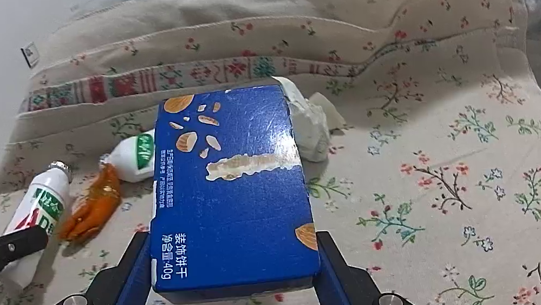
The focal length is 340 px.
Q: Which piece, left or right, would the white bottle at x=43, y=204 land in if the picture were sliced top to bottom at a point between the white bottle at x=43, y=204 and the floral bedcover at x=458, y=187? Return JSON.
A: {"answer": "left"}
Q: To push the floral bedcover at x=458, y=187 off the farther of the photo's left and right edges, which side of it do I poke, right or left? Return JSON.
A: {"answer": "right"}
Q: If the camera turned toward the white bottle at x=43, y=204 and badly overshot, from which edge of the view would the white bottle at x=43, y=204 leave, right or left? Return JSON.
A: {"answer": "right"}
